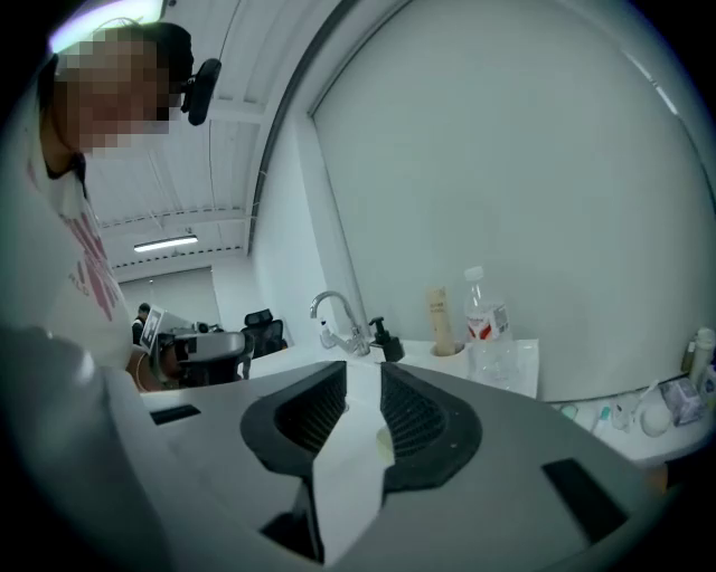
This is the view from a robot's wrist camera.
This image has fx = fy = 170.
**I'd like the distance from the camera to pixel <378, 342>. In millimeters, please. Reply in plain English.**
The camera sees pixel <378, 342> at a depth of 475mm.

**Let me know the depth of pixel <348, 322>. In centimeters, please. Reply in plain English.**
The distance from the camera to pixel <348, 322> is 89.0cm.

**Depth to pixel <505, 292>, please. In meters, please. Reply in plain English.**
Pixel <505, 292> appears at a camera distance of 0.427m.

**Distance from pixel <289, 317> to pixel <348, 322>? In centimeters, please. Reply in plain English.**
The distance from pixel <348, 322> to pixel <289, 317> is 105.4cm.

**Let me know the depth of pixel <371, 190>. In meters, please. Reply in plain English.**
Relative to the camera, pixel <371, 190> sits at a depth of 0.761m.

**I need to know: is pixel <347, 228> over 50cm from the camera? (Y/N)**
Y

